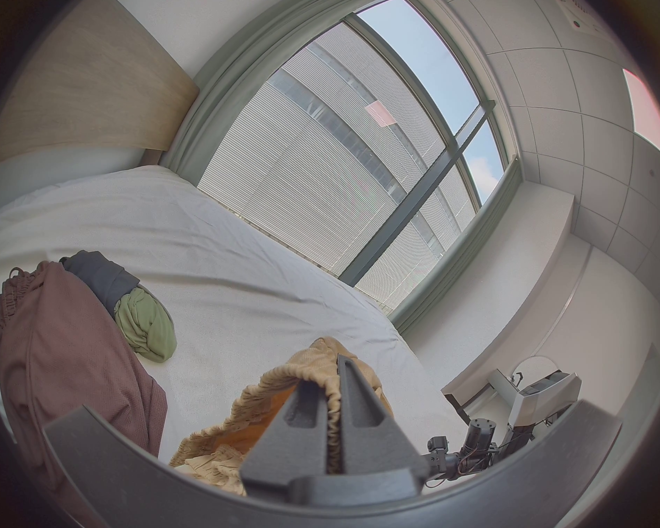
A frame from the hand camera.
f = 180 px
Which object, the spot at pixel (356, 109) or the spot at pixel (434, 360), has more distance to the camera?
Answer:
spot at pixel (434, 360)
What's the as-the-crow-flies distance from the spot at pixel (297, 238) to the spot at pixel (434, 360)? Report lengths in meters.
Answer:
1.86
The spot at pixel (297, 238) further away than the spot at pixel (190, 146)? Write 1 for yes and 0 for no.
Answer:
1
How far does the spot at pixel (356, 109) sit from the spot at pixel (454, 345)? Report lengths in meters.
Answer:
2.30
